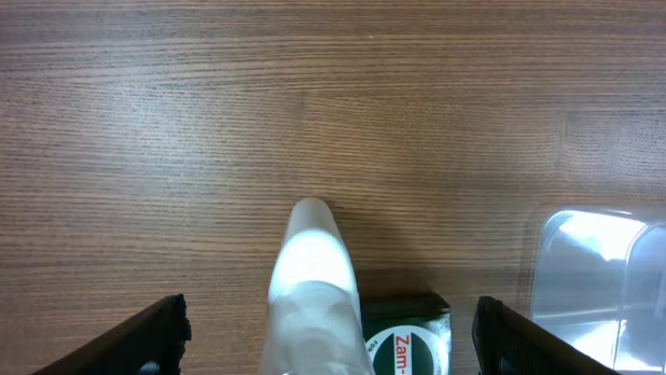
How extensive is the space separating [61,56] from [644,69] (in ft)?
1.132

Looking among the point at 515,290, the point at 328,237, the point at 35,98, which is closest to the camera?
the point at 328,237

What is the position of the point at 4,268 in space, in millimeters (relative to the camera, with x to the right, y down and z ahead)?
(-191, 47, 201)

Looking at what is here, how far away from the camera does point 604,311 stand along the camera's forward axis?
0.232 metres

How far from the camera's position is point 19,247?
20.1 cm

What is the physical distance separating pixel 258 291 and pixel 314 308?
0.413 ft

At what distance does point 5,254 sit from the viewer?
20.1 centimetres

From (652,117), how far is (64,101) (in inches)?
13.95

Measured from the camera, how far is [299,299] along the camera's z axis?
10.2 cm

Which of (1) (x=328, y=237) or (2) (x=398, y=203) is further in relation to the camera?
(2) (x=398, y=203)

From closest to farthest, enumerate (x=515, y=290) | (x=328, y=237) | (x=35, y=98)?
(x=328, y=237), (x=35, y=98), (x=515, y=290)

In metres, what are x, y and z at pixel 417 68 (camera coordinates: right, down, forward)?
(0.050, -0.070, 0.206)

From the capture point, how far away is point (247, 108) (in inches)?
7.94

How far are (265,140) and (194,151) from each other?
0.041 meters

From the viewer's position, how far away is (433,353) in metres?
0.197

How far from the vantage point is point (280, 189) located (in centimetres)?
20.8

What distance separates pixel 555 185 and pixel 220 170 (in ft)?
0.681

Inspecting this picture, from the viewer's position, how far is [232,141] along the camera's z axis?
0.203 meters

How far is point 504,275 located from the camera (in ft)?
0.734

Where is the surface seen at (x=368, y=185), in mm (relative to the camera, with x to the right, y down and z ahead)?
(21, -1, 211)

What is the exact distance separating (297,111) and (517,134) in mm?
135
